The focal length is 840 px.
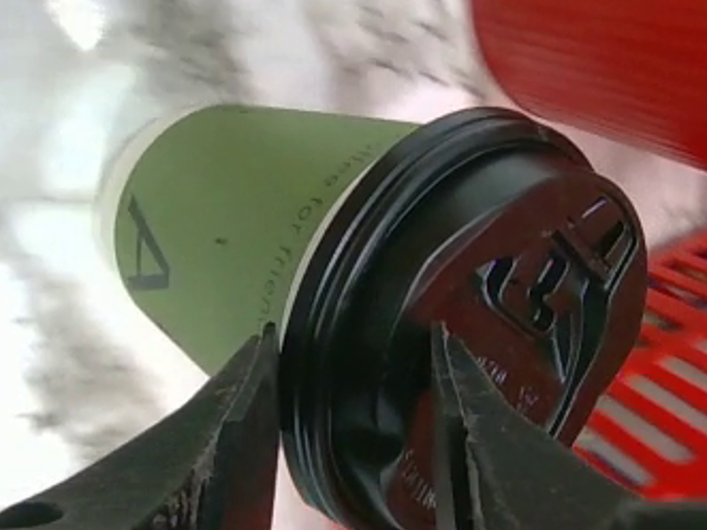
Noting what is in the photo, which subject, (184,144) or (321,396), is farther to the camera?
(184,144)

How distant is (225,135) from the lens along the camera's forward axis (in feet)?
0.669

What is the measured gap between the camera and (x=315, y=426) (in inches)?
5.66

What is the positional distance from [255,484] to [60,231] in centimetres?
15.3

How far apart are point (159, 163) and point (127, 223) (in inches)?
0.70

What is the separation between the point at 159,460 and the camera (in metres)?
0.091

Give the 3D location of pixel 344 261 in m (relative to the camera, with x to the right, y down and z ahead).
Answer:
(-0.001, -0.001, 0.141)

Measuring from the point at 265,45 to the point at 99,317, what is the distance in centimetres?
9.4

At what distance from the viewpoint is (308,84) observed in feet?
0.837

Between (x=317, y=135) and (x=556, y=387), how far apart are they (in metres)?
0.072

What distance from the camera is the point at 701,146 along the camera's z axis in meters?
0.195

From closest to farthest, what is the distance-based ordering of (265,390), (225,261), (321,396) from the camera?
(265,390)
(321,396)
(225,261)

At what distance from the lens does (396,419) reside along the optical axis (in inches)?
5.70

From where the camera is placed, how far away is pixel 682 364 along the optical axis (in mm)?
263

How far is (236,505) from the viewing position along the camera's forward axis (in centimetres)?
9.4

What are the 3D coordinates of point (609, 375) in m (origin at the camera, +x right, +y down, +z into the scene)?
(0.055, 0.024, 0.179)

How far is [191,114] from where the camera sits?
0.787 ft

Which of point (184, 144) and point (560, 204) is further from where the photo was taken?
point (184, 144)

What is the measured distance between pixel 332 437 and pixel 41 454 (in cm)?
15.0

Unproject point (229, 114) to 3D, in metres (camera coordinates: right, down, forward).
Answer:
(-0.033, -0.040, 0.226)

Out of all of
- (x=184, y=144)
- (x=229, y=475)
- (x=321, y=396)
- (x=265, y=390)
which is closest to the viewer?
(x=229, y=475)

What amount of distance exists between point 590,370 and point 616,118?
8.2cm
